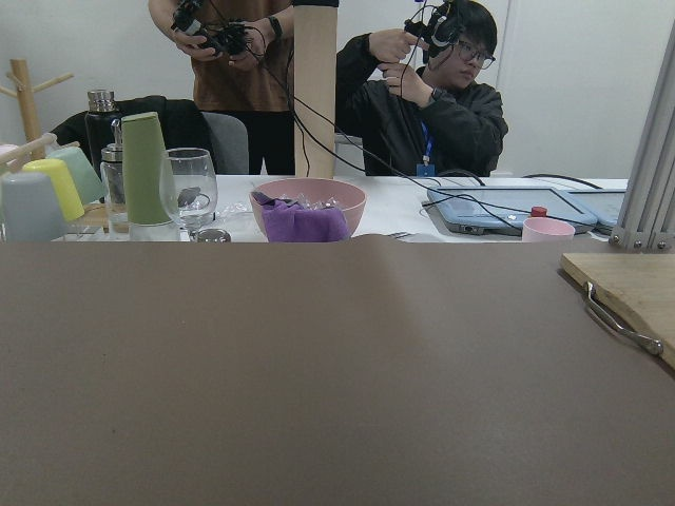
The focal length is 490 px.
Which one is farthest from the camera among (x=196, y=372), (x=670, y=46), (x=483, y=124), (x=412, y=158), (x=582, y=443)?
(x=412, y=158)

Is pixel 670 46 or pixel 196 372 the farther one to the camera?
pixel 670 46

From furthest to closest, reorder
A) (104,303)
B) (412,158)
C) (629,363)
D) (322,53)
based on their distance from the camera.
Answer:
(412,158)
(322,53)
(104,303)
(629,363)

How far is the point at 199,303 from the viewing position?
473 millimetres

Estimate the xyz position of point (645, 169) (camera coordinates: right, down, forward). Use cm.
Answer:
(36.9, -10.4, 58.7)

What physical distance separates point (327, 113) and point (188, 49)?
0.43 m

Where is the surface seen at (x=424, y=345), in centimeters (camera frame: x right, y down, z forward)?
(7.5, 7.7, 42.4)

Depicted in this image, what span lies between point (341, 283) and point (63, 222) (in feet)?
1.39

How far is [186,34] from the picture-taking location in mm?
1218

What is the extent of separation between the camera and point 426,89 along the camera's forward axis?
4.035 feet

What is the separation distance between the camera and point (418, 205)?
3.603ft

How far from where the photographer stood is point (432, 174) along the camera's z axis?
138.8 cm

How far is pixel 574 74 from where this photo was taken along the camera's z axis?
2430 millimetres

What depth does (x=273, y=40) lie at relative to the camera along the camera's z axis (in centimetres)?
136.1

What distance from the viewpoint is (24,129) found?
2.826 ft

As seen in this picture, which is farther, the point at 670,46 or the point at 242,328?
the point at 670,46

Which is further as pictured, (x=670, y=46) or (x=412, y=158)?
(x=412, y=158)

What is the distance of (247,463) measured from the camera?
0.30m

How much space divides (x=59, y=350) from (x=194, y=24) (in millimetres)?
1048

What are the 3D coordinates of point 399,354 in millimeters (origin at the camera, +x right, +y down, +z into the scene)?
(51, 83, 410)

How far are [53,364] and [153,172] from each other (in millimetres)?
355

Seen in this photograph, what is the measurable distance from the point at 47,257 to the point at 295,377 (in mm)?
355

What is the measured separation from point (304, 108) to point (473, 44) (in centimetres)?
60.7
